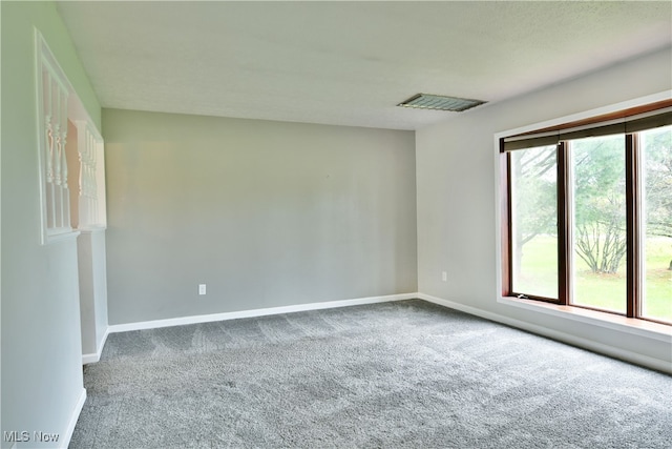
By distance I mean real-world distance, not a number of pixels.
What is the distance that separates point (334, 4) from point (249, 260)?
125 inches

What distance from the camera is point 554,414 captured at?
7.73 ft

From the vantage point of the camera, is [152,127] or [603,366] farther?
[152,127]

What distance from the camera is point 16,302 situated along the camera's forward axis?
1469mm

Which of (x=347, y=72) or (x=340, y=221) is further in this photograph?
(x=340, y=221)

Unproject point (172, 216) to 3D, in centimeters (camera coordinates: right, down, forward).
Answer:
(-180, -9, 438)

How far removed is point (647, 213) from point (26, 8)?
13.9 ft

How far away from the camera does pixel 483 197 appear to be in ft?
14.6

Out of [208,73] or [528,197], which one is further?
[528,197]

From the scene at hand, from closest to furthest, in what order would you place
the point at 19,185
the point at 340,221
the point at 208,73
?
the point at 19,185 < the point at 208,73 < the point at 340,221

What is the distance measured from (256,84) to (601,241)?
3.36m

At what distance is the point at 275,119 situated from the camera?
4746 mm

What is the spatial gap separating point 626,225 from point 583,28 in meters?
1.72

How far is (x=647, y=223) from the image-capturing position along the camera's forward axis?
324cm

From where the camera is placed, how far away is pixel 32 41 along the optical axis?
1.73 meters

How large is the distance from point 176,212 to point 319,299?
2008 mm

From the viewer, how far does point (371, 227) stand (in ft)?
17.7

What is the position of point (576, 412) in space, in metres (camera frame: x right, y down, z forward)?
(1.44, 1.12, 2.38)

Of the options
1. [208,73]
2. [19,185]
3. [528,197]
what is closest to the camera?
[19,185]

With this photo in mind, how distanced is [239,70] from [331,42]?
89cm

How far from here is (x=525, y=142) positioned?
13.1ft

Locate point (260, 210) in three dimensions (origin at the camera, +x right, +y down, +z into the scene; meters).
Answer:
(-0.90, -0.16, 4.77)

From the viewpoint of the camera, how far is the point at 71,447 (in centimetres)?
209
